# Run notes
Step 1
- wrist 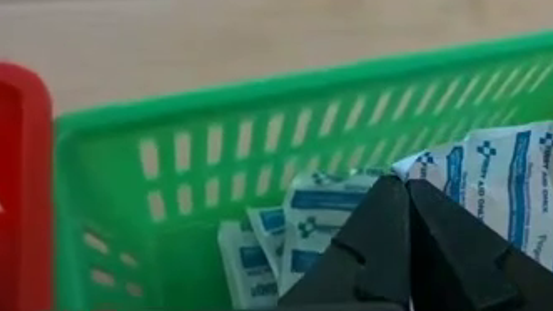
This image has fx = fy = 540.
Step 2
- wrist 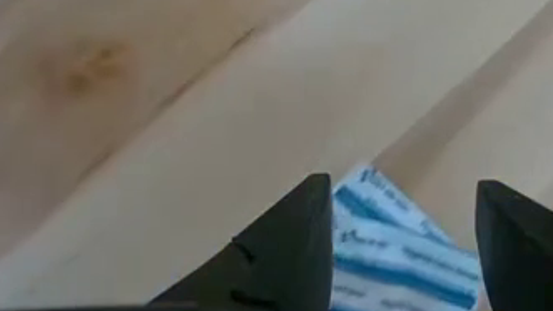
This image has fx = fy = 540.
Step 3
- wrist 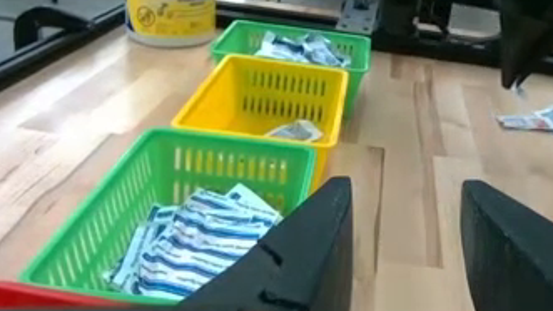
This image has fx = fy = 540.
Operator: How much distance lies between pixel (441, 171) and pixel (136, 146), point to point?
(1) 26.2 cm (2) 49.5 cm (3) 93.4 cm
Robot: (1)
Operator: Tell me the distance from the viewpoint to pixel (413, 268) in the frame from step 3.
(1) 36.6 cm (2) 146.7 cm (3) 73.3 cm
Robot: (1)
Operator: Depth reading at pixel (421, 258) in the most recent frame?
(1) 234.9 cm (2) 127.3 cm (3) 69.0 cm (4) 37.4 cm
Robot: (4)
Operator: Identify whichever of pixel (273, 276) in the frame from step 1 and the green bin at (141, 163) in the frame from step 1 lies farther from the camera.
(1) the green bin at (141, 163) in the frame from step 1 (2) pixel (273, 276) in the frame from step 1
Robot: (2)
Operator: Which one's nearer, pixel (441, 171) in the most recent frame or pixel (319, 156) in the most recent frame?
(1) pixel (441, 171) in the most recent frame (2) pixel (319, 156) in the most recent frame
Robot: (2)
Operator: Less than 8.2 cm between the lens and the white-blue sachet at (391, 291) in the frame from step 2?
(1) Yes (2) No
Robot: (2)
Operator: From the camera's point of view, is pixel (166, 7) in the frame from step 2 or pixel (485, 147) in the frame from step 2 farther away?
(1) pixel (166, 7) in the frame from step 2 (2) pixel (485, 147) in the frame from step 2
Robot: (2)
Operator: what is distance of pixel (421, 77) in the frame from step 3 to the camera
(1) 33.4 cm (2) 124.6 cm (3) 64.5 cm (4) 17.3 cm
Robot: (3)
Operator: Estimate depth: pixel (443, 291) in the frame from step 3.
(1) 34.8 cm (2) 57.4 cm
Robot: (1)
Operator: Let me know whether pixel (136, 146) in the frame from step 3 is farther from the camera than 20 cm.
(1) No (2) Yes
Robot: (2)
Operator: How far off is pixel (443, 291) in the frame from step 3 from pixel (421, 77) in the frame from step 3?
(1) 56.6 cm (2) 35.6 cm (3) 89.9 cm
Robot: (2)
